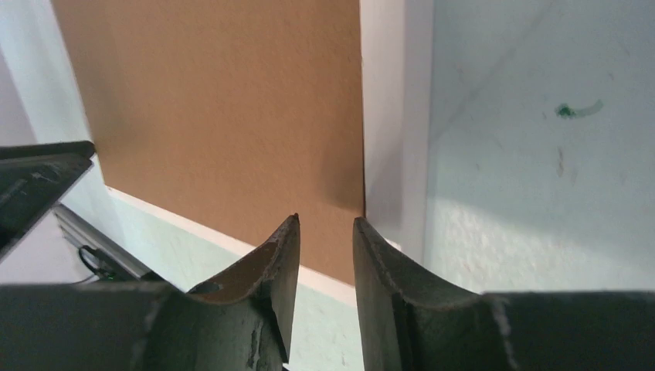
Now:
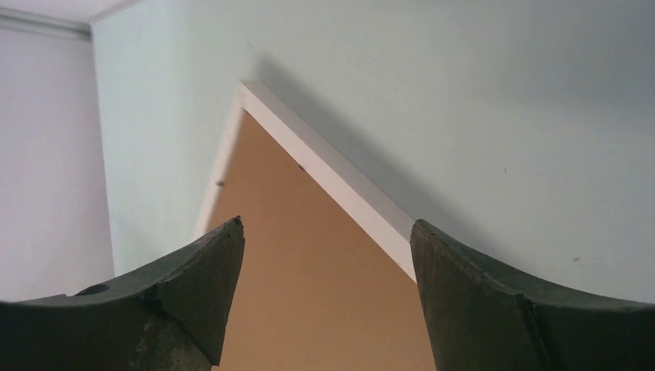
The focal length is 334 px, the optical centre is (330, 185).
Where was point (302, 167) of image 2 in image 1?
out of view
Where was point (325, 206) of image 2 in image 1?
out of view
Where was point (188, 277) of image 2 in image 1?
on the gripper
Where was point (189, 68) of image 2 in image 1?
out of view
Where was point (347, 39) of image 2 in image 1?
out of view
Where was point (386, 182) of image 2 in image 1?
out of view
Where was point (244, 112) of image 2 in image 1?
out of view
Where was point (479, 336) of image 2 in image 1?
on the gripper
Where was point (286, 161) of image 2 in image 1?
out of view
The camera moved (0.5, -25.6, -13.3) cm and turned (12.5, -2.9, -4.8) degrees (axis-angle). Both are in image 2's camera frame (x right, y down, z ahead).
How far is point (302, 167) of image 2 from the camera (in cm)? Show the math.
Match in image 1: out of view, so can't triangulate
Depth by eye ≈ 27.7 cm
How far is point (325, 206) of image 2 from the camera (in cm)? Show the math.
Match in image 1: out of view, so can't triangulate
Depth by eye ≈ 27.0 cm
